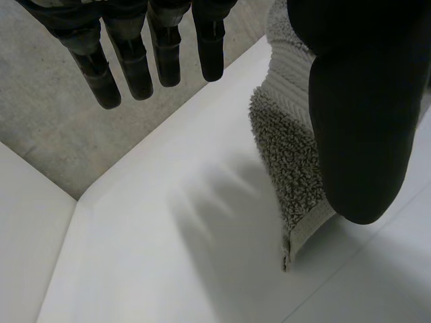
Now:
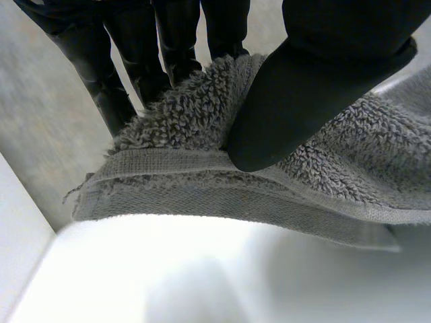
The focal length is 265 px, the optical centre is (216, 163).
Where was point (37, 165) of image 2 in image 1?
[29, 134]
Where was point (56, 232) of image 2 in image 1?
[77, 200]
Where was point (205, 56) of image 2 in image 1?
out of view
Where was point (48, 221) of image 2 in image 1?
[66, 191]
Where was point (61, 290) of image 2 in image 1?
[94, 237]
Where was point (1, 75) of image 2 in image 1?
out of view
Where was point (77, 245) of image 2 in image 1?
[99, 199]
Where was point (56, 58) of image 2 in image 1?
out of view
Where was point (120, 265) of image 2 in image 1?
[147, 194]
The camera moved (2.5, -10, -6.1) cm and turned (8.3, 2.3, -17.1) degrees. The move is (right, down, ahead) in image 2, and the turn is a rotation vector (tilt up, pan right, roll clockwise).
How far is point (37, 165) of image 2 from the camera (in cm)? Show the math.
In image 1: (29, 134)
Lens distortion: small
With the camera's turn undone = (29, 134) rotated by (-8.3, -2.3, 17.1) degrees = (28, 116)
Shift in y = 116 - 165 = -49 px
Pixels from centre = 116 - 163 = -47 px
Depth = (focal length · move down - pixels from centre · move ahead) / shift = (265 · (-10) - (-47) · (-6.1)) / (-49) = (-2650 - 286.7) / (-49) = -2936.7 / (-49) = 59.9 cm
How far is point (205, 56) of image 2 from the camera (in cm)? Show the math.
In image 1: out of view, so can't triangulate
Depth ≈ 63.8 cm
